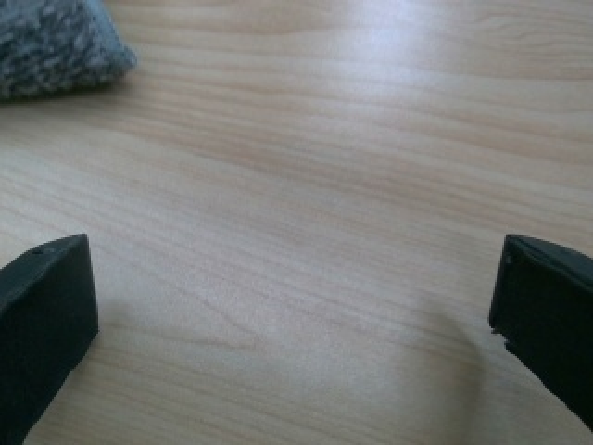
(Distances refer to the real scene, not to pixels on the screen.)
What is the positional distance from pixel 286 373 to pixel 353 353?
0.056 feet

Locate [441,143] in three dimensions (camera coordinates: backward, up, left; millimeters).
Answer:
(-138, 26, -47)

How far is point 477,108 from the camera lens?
0.148 metres

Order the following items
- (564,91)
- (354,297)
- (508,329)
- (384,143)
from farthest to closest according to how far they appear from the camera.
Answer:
(564,91) > (384,143) > (354,297) > (508,329)

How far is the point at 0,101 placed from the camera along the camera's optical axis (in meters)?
0.123

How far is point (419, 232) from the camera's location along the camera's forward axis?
120mm

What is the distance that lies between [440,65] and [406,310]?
0.325 ft

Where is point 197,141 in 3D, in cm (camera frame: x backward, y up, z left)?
(-12.5, 2.6, 3.2)

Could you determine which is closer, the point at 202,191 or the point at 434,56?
the point at 202,191

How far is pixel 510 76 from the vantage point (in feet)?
0.520

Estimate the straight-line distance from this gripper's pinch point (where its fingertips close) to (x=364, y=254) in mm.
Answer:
21

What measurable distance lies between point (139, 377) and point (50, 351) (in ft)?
0.091

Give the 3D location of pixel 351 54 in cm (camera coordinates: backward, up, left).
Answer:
(-15.5, 6.3, -2.0)

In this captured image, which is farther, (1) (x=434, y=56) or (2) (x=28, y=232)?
(1) (x=434, y=56)

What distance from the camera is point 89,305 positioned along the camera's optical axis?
0.257 feet

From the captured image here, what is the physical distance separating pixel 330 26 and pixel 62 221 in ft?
0.405

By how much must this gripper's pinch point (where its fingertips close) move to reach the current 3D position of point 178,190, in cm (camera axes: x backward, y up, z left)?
(-0.3, 1.6, 3.3)

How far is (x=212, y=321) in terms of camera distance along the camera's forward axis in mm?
99

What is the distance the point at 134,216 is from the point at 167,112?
0.040 meters

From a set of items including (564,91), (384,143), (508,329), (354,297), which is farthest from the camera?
(564,91)

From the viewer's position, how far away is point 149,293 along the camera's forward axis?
3.93 inches

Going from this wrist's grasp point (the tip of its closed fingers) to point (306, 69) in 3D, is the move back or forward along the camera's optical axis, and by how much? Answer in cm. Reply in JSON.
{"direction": "forward", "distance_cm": 3.5}

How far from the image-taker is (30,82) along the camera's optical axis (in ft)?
0.380

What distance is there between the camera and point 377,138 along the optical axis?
0.135m

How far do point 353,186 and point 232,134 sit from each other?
0.136 feet

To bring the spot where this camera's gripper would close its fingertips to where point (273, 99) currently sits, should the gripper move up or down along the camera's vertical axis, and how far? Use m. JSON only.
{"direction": "up", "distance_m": 0.049}

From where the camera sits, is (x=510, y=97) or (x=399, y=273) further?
(x=510, y=97)
